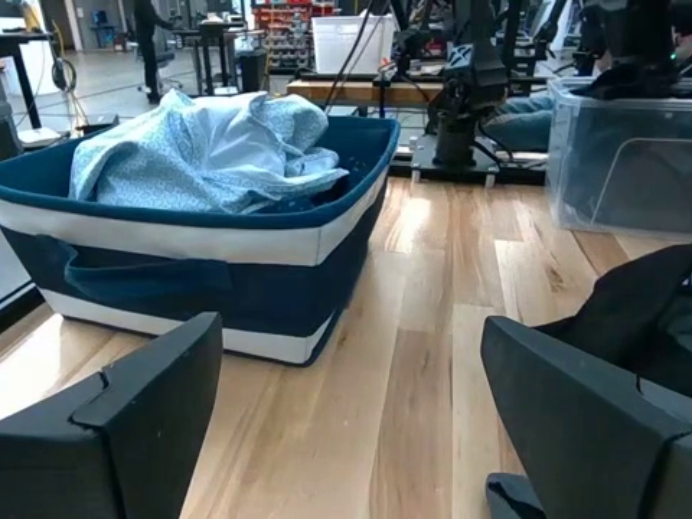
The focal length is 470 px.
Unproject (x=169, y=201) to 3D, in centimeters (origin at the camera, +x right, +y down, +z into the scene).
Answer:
(-13.4, -4.4, 34.5)

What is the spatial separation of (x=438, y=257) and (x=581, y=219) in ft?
0.648

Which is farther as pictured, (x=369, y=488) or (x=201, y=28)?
(x=201, y=28)

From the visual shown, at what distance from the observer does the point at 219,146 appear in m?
0.367

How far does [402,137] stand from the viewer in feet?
2.988

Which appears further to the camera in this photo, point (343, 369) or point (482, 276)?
point (482, 276)

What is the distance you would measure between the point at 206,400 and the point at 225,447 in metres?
0.209

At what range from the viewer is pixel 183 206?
1.132 ft

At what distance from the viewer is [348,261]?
351 mm

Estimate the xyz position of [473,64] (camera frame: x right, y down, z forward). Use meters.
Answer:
(0.172, -0.265, 0.649)

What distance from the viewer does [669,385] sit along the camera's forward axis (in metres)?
0.295

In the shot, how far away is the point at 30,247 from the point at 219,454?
0.205m

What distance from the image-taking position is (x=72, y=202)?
27.6cm

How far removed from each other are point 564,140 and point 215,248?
452 millimetres

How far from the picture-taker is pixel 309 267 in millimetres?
278

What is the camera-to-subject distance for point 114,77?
419.4 cm

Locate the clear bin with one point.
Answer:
[655,160]
